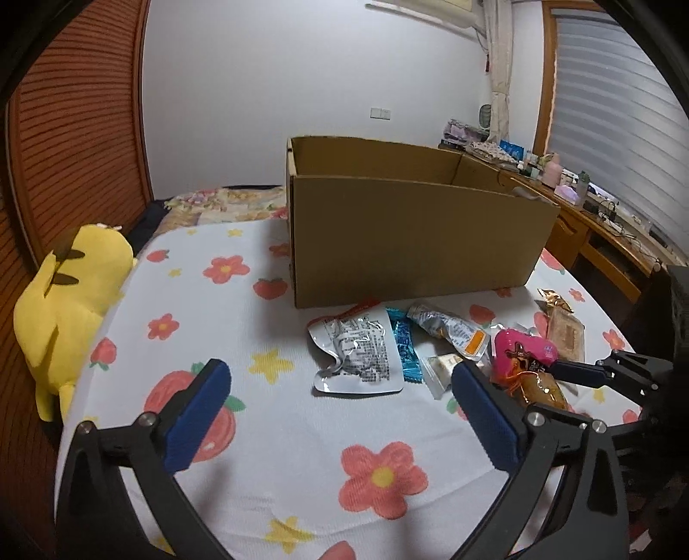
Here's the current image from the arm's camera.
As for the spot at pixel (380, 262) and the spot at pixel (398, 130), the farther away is the spot at pixel (398, 130).
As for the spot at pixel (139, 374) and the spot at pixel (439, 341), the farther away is the spot at pixel (439, 341).
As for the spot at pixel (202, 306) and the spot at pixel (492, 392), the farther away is the spot at pixel (202, 306).
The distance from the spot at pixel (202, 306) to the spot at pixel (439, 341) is 22.5 centimeters.
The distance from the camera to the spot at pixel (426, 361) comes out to 20.3 centimeters.
